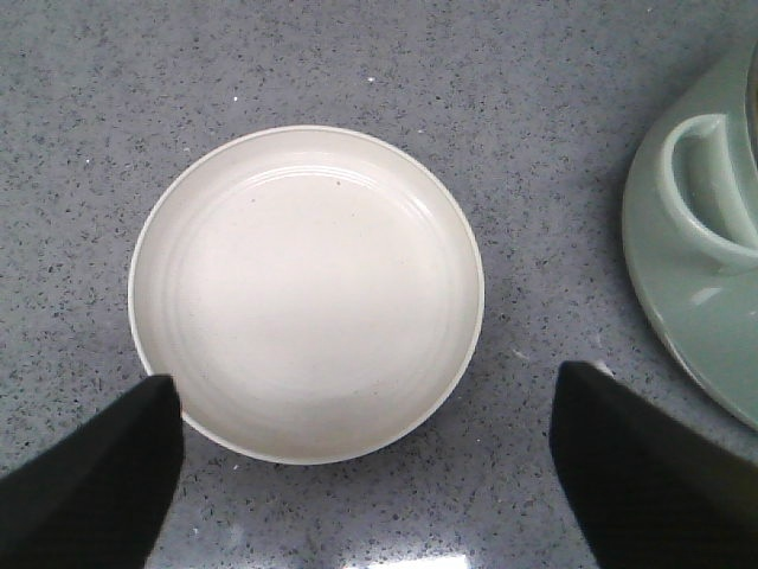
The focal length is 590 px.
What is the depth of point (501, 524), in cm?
32.0
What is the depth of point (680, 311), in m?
0.311
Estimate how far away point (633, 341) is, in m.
0.363
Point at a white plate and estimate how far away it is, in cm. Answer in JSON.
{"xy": [306, 279], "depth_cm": 35.2}
